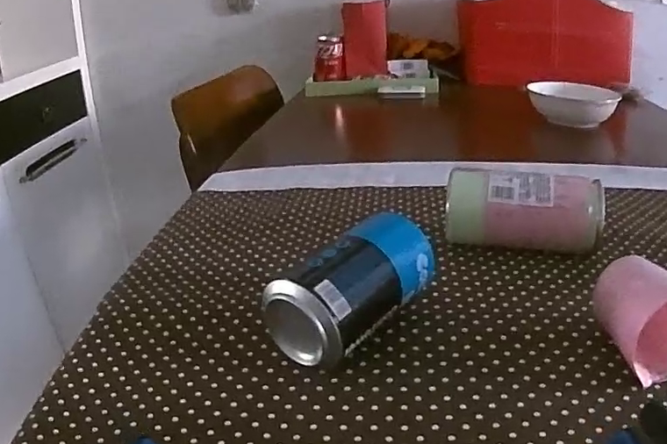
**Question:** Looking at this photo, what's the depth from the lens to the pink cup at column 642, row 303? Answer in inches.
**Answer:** Close to 12 in.

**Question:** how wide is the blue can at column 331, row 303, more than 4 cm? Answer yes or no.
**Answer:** yes

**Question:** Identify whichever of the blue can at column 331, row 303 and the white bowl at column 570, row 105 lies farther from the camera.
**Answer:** The white bowl is more distant.

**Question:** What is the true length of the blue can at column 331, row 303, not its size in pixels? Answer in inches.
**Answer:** close to 5 in

